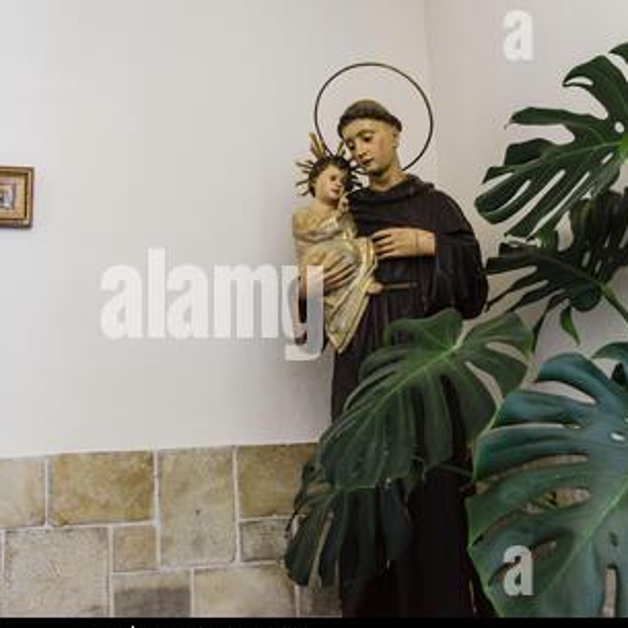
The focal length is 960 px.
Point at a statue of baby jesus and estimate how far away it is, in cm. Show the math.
Position in the image: (334, 243)
Opposite edges: (314, 136), (346, 346)
Span in pixels = √((346 − 314)² + (346 − 136)²) = 212 px
Real span ≈ 39.6 cm
Distance from the camera = focal length × real span ÷ span in pixels = 960 × 39.6 ÷ 212 = 179.3 cm
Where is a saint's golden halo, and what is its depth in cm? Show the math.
Position in the image: (394, 73)
Opposite edges: (322, 87), (433, 120)
Span in pixels = √((433 − 322)² + (120 − 87)²) = 116 px
Real span ≈ 24.7 cm
Distance from the camera = focal length × real span ÷ span in pixels = 960 × 24.7 ÷ 116 = 204.4 cm
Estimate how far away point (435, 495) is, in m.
1.71
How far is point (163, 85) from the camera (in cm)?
207.0
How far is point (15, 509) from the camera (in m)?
1.90
